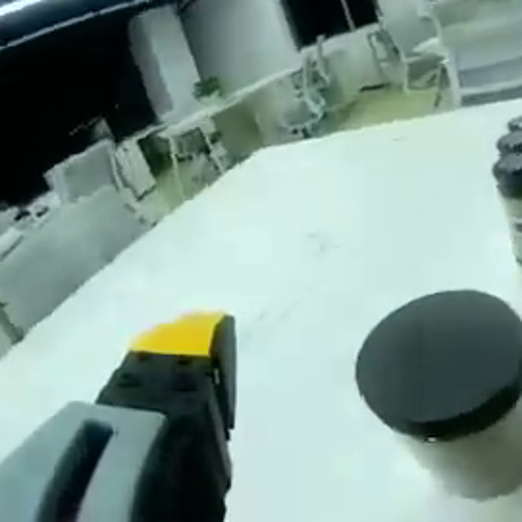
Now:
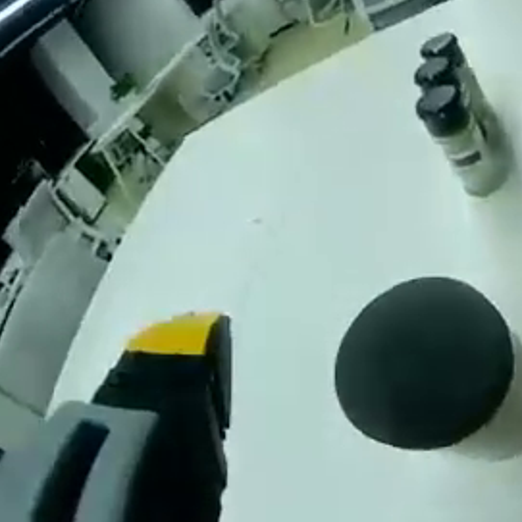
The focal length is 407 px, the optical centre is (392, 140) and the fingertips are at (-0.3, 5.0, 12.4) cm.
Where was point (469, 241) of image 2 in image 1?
[505, 299]
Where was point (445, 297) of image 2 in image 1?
[482, 306]
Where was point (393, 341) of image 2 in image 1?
[423, 335]
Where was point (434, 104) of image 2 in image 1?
[510, 167]
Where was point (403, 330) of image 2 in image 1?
[435, 327]
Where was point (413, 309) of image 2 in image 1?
[448, 311]
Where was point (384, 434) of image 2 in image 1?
[396, 417]
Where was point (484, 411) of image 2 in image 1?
[494, 412]
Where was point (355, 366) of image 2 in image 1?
[380, 350]
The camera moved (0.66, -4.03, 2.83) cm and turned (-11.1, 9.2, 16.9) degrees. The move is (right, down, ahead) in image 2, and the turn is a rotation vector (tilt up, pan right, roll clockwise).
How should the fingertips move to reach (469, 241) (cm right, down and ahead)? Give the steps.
Same point in image 1: (505, 299)
Lens distortion: too large to triangulate
Depth by eye ≈ 34.9 cm
Right of the camera ≈ 6.8 cm
Down from the camera ≈ 9.0 cm
From the fingertips = (right, down, depth) − fingertips = (6.8, 9.0, 34.9) − (-0.3, 5.0, 12.4) = (7.1, 4.0, 22.5) cm
Between the fingers? no
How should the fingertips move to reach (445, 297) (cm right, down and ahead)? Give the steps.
Same point in image 1: (482, 306)
Lens distortion: large, but it mostly cancels out here
Without the rotation = (482, 306) rotated by (11.1, -9.2, -16.9) degrees = (443, 196)
Shift in y = 196 − 297 = -101 px
Pixels from centre = 196 − 140 = 56 px
Depth = (focal length × move down − pixels from centre × move ahead) ÷ shift = (407 × (-4.03) − 56 × 2.83) ÷ (-101) = (-1640.21 − 158.48) ÷ (-101) = -1798.69 ÷ (-101) = 17.8 cm
Right of the camera ≈ 2.5 cm
Down from the camera ≈ 7.3 cm
From the fingertips = (right, down, depth) − fingertips = (2.5, 7.3, 17.8) − (-0.3, 5.0, 12.4) = (2.8, 2.3, 5.4) cm
Between the fingers? no
